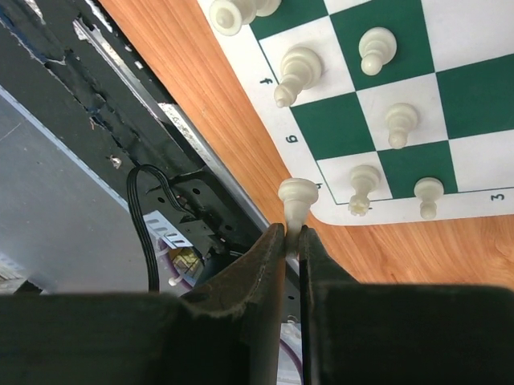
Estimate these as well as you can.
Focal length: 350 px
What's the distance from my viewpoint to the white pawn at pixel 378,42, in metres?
0.142 metres
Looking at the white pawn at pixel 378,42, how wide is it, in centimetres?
1.5 centimetres
